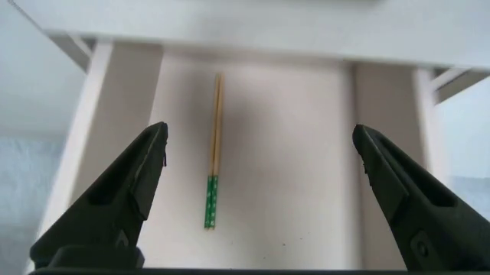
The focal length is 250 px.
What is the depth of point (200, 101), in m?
0.397
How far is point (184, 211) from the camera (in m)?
0.344
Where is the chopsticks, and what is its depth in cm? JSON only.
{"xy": [216, 149], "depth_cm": 37.0}
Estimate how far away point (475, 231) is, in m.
0.066
